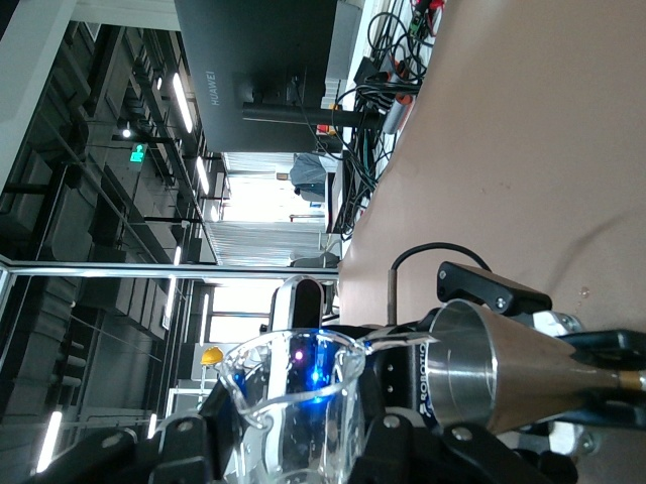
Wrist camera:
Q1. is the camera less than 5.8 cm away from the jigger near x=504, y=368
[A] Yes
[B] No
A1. [B]

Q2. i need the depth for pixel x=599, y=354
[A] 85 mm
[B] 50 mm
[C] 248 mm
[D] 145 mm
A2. [D]

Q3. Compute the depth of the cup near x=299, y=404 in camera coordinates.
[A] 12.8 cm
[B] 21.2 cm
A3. [A]

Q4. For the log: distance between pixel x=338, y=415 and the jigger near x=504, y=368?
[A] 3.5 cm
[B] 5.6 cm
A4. [B]

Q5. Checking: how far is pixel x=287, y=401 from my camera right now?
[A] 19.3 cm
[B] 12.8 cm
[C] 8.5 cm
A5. [B]

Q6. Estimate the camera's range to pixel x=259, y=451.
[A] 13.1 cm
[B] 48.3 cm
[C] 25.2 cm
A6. [A]

